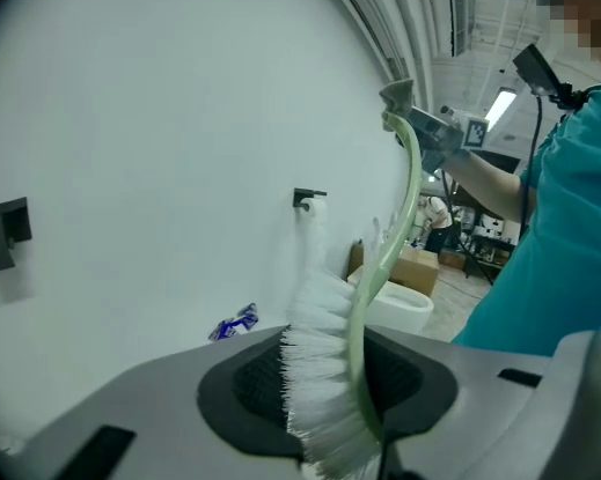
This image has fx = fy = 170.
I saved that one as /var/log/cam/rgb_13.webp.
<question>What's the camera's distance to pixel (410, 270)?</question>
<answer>Pixel (410, 270) sits about 1317 mm away.</answer>
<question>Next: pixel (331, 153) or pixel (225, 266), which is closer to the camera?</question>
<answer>Pixel (225, 266), it seems.</answer>
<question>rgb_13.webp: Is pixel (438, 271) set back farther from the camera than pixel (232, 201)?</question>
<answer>yes</answer>
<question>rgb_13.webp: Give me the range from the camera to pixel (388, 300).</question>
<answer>1143 mm or so.</answer>
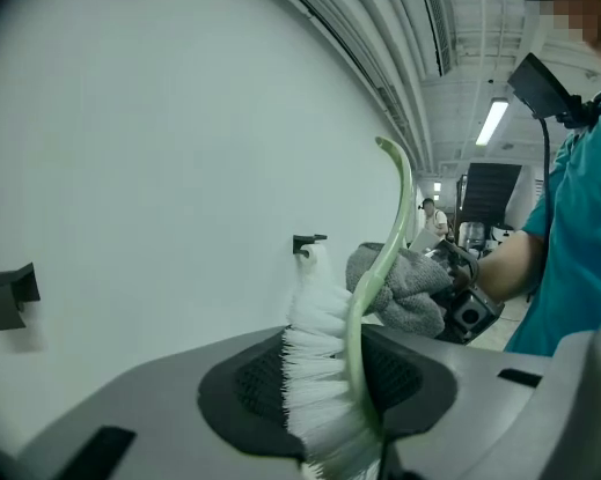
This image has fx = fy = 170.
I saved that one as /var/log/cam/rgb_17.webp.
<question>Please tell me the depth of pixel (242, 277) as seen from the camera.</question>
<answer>Looks like 696 mm.</answer>
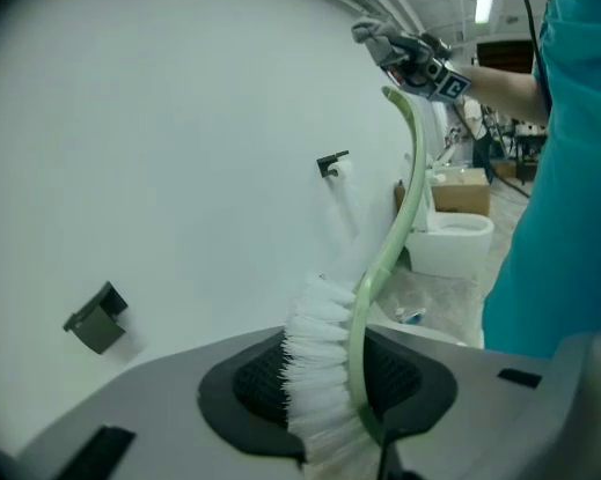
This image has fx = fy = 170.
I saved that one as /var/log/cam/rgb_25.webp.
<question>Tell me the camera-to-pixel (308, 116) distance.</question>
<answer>The depth is 801 mm.</answer>
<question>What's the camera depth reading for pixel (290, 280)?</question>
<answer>804 mm, roughly.</answer>
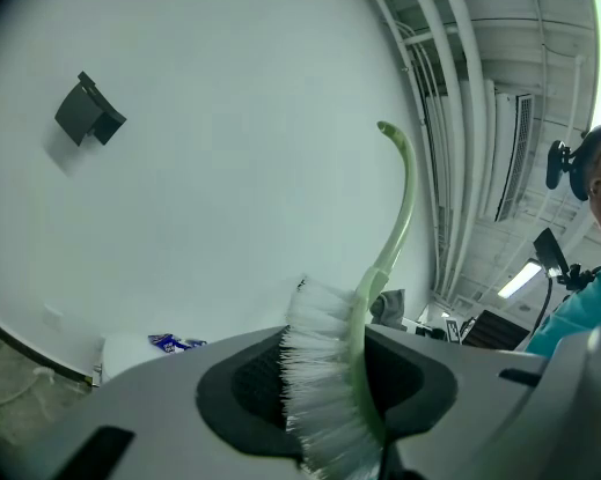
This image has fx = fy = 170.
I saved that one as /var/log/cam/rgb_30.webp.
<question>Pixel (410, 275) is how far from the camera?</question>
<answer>2034 mm.</answer>
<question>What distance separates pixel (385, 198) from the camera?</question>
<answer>Maybe 1151 mm.</answer>
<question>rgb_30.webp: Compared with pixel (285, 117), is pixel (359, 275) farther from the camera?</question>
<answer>yes</answer>
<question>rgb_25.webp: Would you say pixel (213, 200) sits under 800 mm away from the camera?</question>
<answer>yes</answer>
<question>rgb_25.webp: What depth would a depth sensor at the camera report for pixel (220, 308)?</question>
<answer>609 mm, roughly.</answer>
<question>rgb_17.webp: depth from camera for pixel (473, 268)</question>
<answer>135 mm.</answer>
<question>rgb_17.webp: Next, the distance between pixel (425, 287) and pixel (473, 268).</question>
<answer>Around 110 mm, point to point.</answer>
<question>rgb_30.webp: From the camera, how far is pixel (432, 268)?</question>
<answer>2738 mm, roughly.</answer>
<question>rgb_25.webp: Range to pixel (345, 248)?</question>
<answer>1048 mm or so.</answer>
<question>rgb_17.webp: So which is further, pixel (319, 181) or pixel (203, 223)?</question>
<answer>Looks like pixel (319, 181).</answer>
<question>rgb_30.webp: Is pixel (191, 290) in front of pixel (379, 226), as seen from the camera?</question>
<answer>yes</answer>
